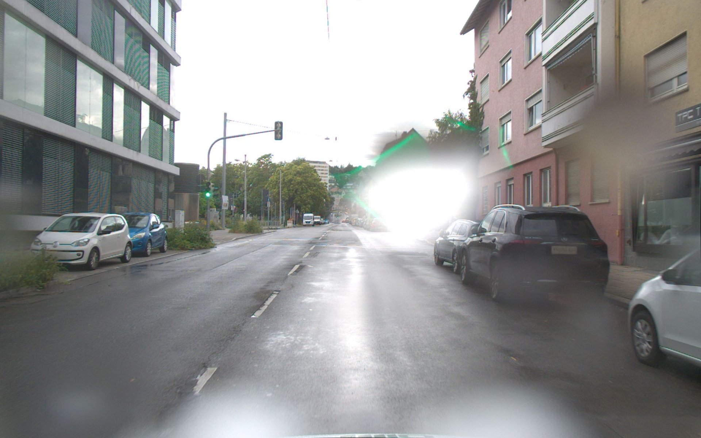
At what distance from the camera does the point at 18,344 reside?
6.85 meters

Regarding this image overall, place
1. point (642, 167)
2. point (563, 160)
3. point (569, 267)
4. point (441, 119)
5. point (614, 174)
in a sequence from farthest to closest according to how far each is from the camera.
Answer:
point (441, 119)
point (563, 160)
point (614, 174)
point (642, 167)
point (569, 267)

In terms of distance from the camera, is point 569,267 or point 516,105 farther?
point 516,105

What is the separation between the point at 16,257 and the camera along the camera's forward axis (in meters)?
11.8

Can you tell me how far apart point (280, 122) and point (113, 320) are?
990 inches

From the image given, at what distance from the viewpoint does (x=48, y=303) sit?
33.1 feet

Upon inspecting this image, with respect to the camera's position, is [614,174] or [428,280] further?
[614,174]

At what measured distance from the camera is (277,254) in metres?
22.1

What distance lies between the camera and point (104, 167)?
93.1 feet

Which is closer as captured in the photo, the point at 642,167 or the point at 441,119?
the point at 642,167

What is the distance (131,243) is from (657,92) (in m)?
16.4

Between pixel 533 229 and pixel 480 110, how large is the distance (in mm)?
24789

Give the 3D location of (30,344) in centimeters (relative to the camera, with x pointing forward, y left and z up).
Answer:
(694, 384, -145)

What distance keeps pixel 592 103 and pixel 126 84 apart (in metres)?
23.3

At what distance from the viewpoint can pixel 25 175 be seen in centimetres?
2142

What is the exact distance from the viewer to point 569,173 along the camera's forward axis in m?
20.9

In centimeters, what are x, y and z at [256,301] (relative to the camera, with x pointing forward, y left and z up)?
(1026, 174, -143)

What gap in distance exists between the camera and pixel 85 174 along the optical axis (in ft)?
86.0

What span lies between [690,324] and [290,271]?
35.4 feet

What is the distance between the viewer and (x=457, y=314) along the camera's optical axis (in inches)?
368

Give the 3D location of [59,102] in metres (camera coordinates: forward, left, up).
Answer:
(23.78, 11.98, 4.34)

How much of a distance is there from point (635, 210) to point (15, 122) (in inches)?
794

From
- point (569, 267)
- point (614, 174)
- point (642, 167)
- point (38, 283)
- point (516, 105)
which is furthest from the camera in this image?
point (516, 105)
